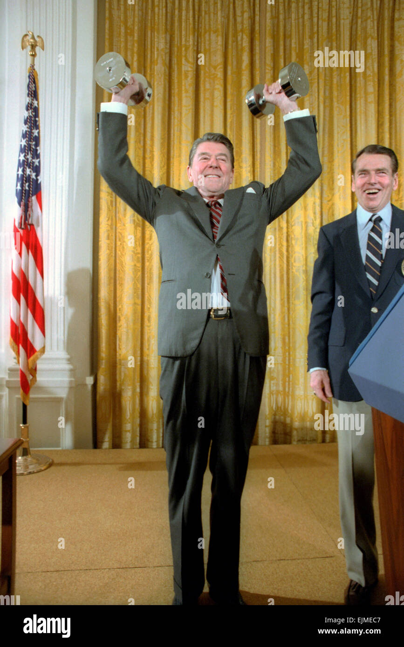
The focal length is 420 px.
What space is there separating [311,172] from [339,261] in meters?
0.39

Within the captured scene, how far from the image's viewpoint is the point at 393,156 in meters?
1.73

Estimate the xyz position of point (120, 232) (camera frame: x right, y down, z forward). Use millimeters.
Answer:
(-687, -768, 3547)

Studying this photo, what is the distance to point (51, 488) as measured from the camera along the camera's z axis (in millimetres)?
2727

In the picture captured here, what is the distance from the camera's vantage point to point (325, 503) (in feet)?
8.31

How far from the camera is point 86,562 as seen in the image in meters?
1.92

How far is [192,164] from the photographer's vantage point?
1677mm

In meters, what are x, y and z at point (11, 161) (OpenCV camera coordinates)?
(-1.56, -1.33, 3.43)

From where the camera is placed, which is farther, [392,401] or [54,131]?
[54,131]

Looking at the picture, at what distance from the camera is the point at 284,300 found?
12.0 feet

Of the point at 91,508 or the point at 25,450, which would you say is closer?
the point at 91,508

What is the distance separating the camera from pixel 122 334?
3535mm

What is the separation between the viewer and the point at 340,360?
5.54 ft

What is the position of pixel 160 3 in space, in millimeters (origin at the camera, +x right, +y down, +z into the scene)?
(-350, -2700, 3527)

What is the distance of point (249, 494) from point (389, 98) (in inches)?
139

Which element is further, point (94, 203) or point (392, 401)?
point (94, 203)

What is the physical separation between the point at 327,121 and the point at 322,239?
7.93 feet

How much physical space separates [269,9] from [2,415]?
410cm

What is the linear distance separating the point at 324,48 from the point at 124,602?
4.27 metres

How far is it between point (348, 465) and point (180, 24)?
3710 millimetres

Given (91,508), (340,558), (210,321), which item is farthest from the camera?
(91,508)

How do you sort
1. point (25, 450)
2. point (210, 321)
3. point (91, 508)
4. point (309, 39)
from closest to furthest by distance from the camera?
1. point (210, 321)
2. point (91, 508)
3. point (25, 450)
4. point (309, 39)

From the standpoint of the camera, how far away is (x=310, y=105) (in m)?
3.66
